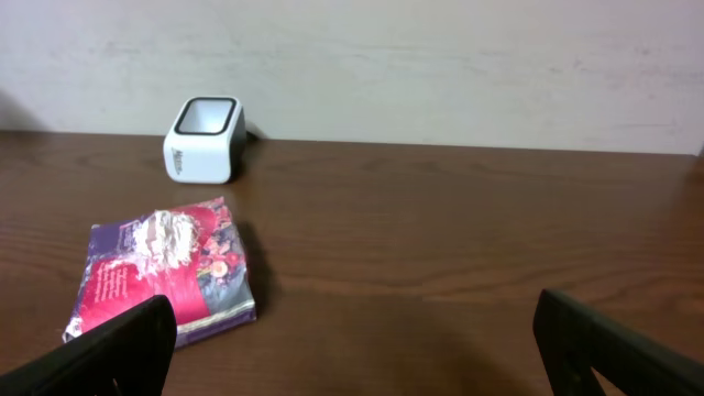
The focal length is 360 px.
**Which object lies further away from the lens, the spot at pixel 141,190 or the spot at pixel 481,229?**
The spot at pixel 141,190.

**Q: distance between the spot at pixel 481,229 and the spot at pixel 469,337?**
15.0 centimeters.

**Depth comparison between the spot at pixel 659,18 and the spot at pixel 638,150: which is farther?**
The spot at pixel 638,150.

**When you look at this picture and think about how far things are from the camera, which would you say is nearer, the spot at pixel 344,143 or the spot at pixel 469,337?**
The spot at pixel 469,337.

